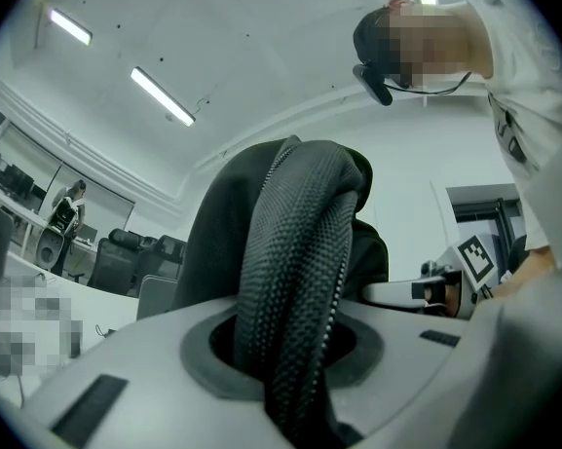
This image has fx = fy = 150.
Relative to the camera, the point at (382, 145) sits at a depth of 46 in.
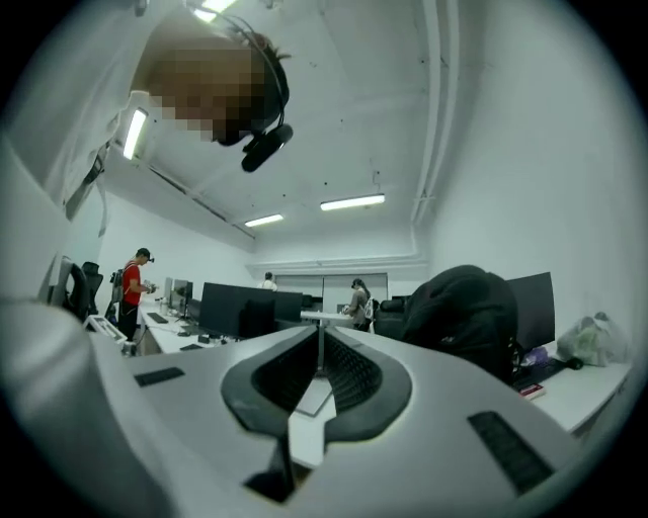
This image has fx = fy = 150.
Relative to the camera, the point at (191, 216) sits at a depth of 114 in.
